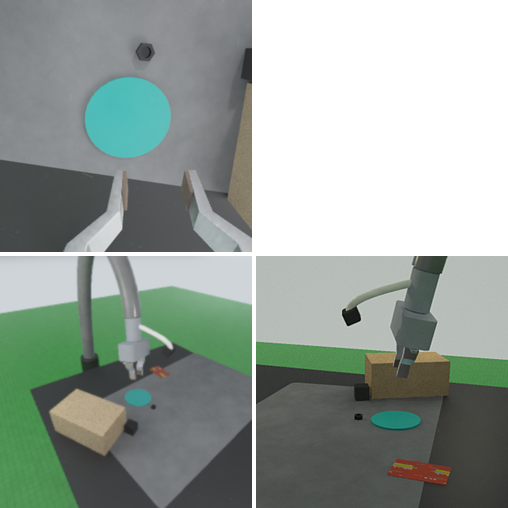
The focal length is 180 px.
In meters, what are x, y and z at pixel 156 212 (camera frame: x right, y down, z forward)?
(0.047, 0.133, 0.281)

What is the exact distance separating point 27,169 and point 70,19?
6.74 inches

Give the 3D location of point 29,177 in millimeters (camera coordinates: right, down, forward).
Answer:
(-116, 62, 231)

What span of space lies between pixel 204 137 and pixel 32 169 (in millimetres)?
218

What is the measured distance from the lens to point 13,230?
0.263 meters

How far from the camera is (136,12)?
17.2 centimetres

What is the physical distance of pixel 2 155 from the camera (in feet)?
0.708

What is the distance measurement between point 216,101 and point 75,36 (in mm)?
170

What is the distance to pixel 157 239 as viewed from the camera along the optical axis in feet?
1.006

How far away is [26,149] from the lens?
21.6cm

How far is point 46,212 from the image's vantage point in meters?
0.256

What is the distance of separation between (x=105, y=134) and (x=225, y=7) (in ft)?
0.592

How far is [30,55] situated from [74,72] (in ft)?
0.132

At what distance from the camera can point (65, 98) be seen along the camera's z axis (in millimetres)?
197

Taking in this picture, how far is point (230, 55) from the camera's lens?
0.196m

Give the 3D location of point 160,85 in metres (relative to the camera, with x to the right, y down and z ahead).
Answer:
(0.039, -0.045, 0.202)

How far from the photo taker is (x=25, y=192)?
239mm
